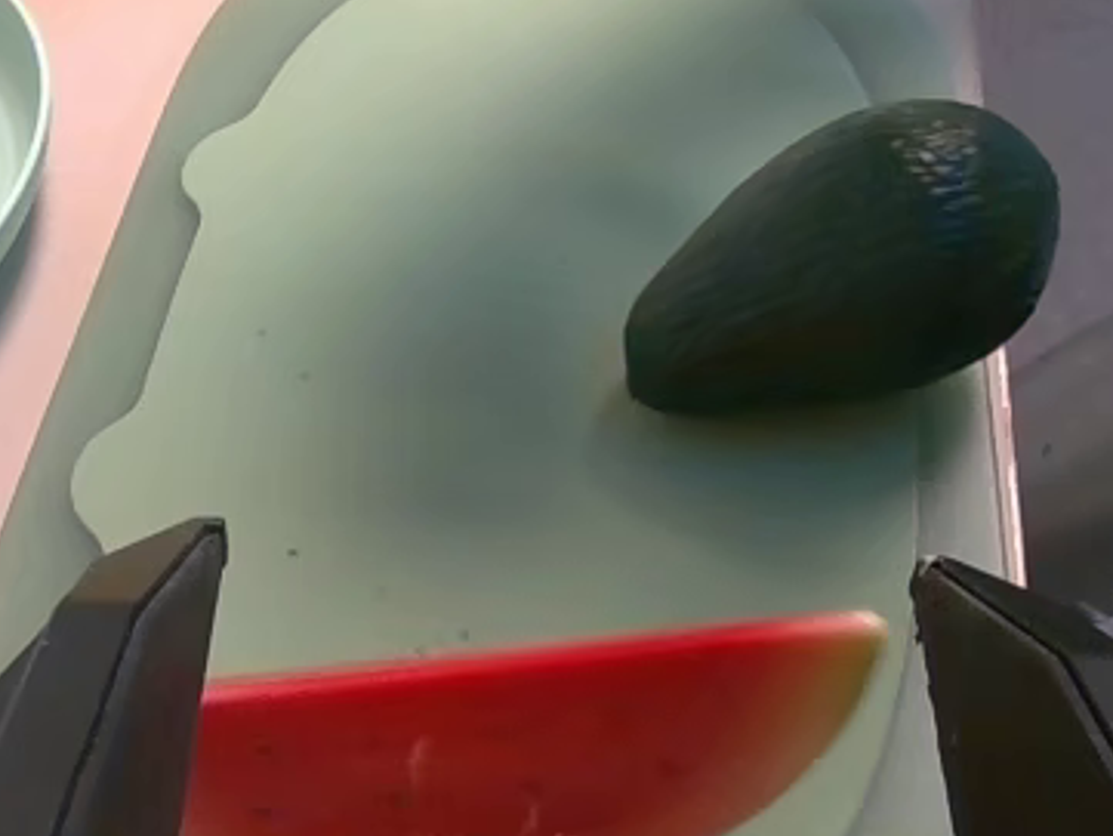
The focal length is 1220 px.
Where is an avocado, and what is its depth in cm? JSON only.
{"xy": [877, 257], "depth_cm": 24.5}
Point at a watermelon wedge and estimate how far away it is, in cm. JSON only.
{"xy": [507, 775], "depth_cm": 16.8}
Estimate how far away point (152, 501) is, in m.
0.27
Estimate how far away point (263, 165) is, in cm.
32.9
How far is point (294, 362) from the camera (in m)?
0.29
